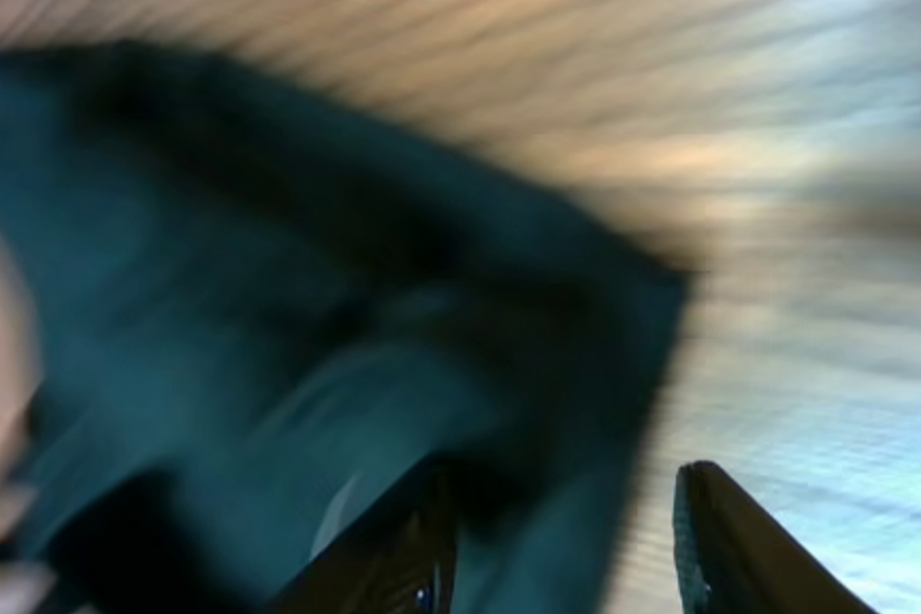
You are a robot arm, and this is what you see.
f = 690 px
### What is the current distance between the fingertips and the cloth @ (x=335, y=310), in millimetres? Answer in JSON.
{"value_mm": 101}

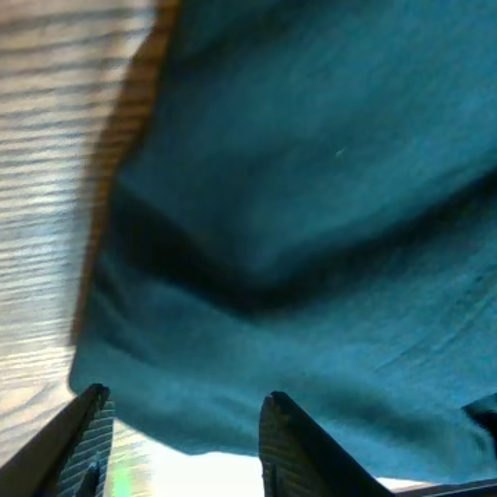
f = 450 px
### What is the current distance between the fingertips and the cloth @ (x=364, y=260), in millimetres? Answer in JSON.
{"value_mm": 104}

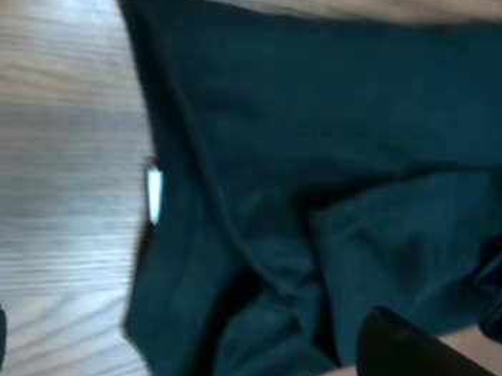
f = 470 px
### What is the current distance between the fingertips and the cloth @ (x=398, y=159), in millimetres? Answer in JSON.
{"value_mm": 183}

